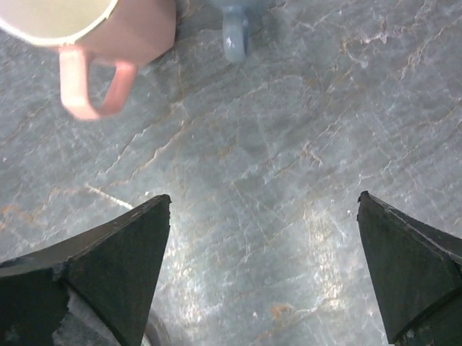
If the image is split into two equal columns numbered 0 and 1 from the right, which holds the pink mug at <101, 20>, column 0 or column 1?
column 1
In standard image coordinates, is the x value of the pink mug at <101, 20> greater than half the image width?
no
